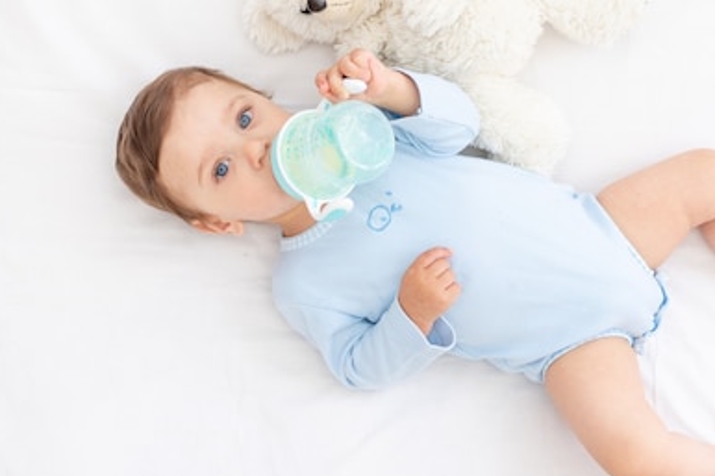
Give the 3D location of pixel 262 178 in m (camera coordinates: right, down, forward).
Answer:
(-0.10, -0.06, 1.01)

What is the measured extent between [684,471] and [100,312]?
2.21 ft

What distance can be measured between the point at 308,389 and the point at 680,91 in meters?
0.57

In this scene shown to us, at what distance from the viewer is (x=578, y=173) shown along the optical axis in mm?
1164

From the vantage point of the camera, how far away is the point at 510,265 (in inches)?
42.5

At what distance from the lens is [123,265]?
1158 millimetres

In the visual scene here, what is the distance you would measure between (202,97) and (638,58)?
0.53m

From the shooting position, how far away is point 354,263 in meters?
1.09

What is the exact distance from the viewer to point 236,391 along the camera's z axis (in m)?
1.13

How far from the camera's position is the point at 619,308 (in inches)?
41.9

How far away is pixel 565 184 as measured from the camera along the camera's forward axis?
3.82 feet

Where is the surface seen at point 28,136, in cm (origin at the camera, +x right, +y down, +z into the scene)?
(-39, -12, 119)

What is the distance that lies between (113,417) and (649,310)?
612 mm

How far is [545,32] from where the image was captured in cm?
118

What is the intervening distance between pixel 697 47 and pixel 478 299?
429mm

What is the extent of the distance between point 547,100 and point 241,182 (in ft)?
1.24

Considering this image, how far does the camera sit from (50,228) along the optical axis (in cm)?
117

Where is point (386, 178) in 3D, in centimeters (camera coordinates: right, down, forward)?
(3, -7, 110)
